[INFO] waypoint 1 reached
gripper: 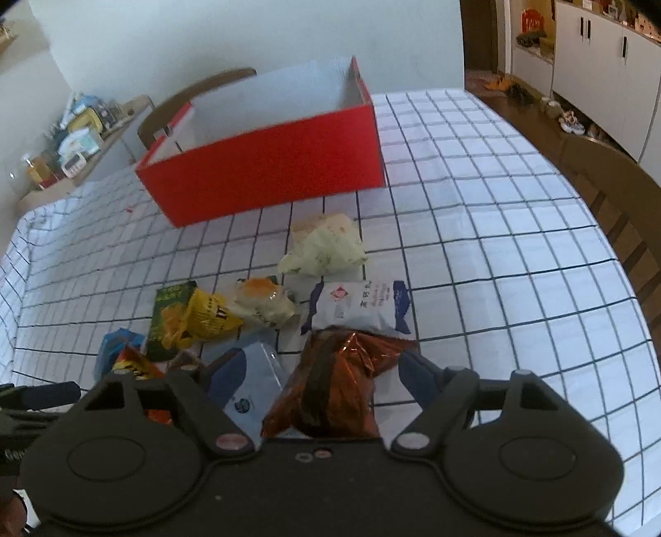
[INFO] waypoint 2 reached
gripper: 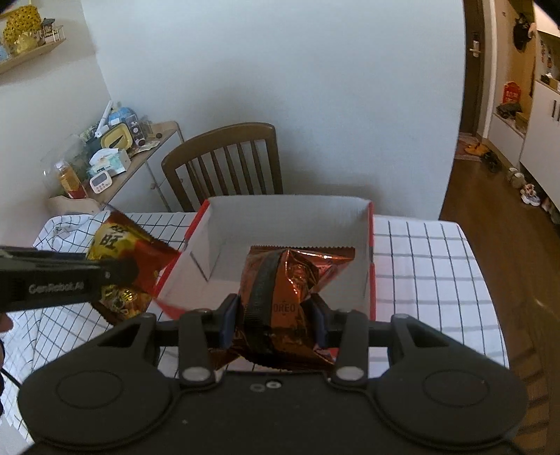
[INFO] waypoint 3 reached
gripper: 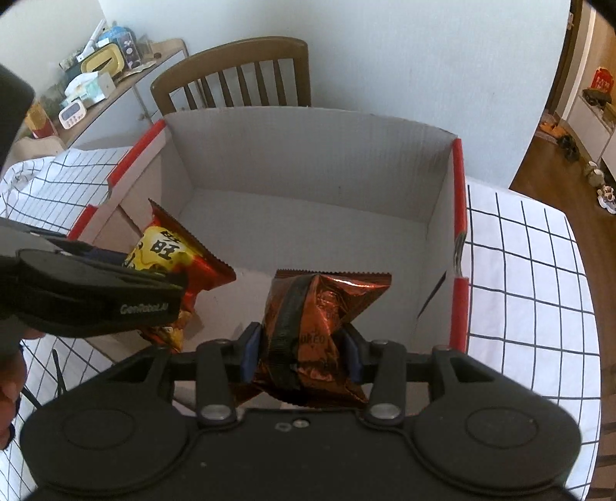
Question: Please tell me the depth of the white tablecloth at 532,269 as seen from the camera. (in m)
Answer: Approximately 0.226 meters.

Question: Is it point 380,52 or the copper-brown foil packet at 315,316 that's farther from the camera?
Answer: Point 380,52.

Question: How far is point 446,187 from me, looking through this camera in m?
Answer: Approximately 0.190 meters.

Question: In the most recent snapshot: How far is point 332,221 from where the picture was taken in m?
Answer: Approximately 0.278 meters.

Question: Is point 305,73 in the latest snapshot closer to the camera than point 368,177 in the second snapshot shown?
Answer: Yes.

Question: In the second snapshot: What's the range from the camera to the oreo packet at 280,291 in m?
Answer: Approximately 0.123 meters.

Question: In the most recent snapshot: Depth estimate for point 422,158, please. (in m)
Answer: Approximately 0.204 meters.

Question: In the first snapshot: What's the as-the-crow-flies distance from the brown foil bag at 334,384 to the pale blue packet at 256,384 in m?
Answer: Approximately 0.077 meters.

